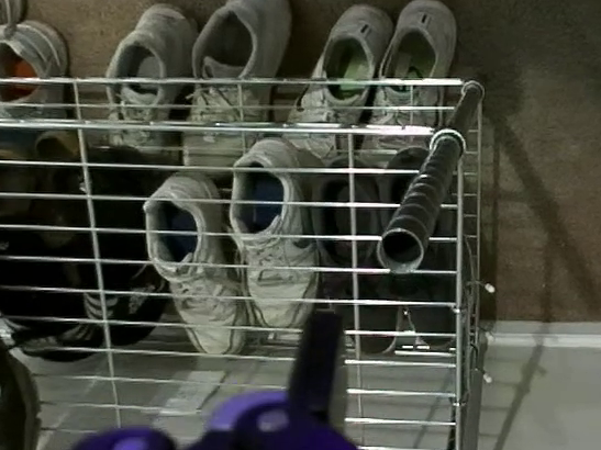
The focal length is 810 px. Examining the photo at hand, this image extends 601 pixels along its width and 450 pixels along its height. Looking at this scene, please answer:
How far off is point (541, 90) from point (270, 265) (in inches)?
20.16

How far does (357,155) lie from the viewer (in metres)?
1.17

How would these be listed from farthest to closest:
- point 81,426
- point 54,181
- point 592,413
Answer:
point 54,181 > point 81,426 > point 592,413

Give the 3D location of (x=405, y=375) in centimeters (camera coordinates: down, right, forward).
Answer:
(22.8, 15.9, 119.6)

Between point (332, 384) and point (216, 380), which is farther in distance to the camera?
point (216, 380)

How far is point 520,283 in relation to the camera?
1338mm

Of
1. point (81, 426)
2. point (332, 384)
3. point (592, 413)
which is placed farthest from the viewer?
point (81, 426)

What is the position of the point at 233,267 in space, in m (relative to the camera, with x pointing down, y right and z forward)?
(0.061, -0.092, 1.160)

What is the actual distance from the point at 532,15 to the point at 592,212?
1.081 feet

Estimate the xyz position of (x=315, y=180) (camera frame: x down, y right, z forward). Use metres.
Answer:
(-0.062, 0.024, 1.142)

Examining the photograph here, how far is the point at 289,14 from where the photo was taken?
1.32m

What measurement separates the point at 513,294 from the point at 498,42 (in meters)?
0.42

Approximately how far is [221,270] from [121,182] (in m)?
0.20

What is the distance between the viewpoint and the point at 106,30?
1.41 meters

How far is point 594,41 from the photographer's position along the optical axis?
47.90 inches

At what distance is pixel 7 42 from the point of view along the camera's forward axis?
1.39 meters

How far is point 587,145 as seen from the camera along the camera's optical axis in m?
1.26

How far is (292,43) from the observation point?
4.388 ft

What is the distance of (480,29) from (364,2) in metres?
0.19

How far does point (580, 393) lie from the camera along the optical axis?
3.665 feet

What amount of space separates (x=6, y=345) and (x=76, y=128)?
1.590 ft

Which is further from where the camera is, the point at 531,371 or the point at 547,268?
the point at 547,268

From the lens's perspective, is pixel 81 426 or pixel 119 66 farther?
pixel 119 66
